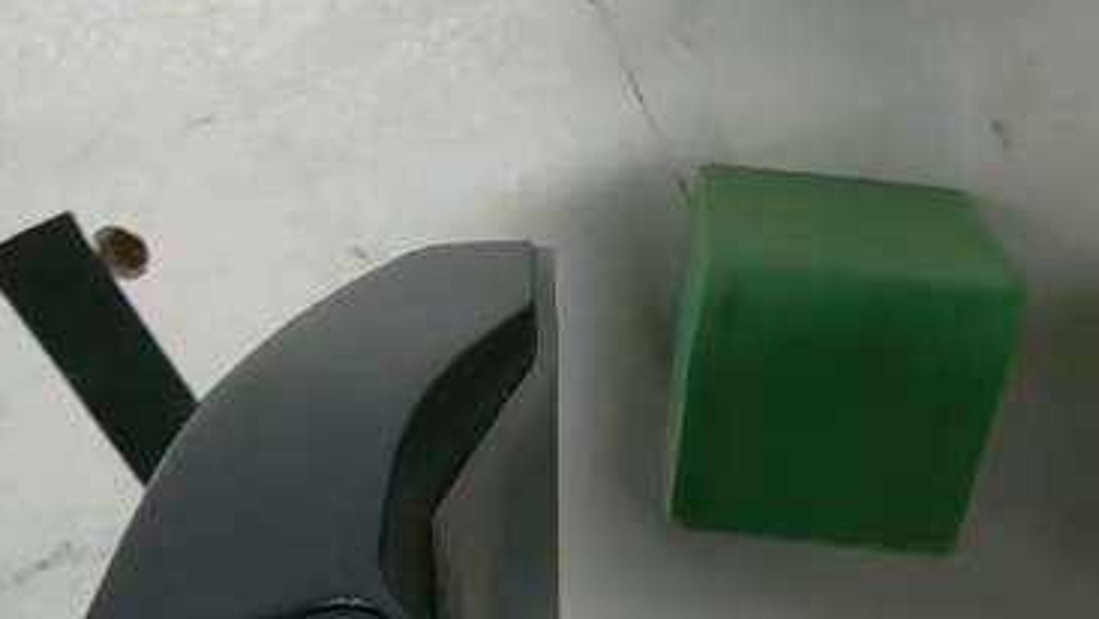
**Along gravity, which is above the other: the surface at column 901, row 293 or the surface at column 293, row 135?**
The surface at column 901, row 293 is higher.

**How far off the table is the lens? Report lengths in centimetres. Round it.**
The camera is at 18 cm.

